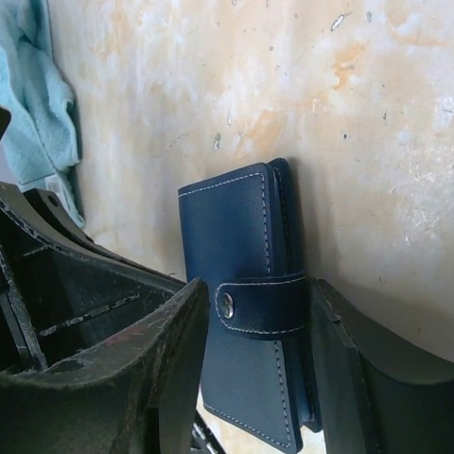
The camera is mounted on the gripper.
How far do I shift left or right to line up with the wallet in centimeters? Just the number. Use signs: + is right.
-0.8
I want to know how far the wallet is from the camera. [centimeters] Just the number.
15.9
